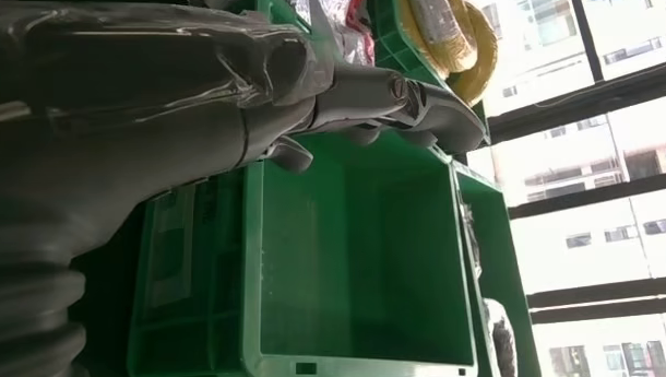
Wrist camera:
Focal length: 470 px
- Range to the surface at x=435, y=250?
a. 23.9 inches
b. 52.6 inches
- a
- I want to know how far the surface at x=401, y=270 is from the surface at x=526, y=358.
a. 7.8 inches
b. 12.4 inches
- b
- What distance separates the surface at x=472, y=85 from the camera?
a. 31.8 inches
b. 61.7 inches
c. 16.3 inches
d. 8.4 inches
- a
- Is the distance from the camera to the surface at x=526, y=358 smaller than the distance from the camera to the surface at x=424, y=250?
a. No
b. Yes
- a
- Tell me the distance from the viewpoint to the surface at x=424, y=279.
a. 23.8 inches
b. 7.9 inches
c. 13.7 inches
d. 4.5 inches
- a
